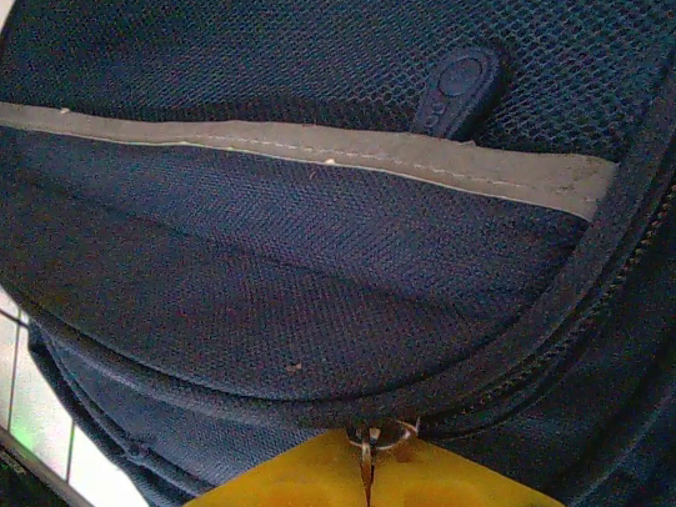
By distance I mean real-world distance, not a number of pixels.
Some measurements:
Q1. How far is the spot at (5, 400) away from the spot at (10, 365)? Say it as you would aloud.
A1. Three centimetres.

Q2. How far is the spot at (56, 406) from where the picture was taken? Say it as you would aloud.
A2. Thirty-eight centimetres.

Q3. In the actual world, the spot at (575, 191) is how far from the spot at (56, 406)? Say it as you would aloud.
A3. Forty-one centimetres.

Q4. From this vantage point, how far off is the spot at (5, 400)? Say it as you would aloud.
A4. Forty-three centimetres.

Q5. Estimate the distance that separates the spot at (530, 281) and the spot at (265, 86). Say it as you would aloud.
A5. Seven centimetres.

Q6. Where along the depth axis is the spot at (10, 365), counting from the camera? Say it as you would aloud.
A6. Forty-two centimetres.

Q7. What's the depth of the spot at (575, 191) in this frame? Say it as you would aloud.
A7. Eight centimetres.

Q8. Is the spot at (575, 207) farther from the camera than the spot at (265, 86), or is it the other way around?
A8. The spot at (265, 86).

